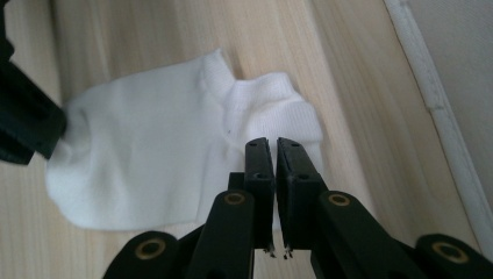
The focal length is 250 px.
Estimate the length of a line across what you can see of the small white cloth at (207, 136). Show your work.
Real size ≈ 12.6 cm
Opposite edges: (47, 182), (311, 107)
Size in pixels = √((311 − 47)² + (182 − 107)²) = 274 px
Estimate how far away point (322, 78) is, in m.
0.131
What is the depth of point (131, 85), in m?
0.145
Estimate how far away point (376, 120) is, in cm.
12.5
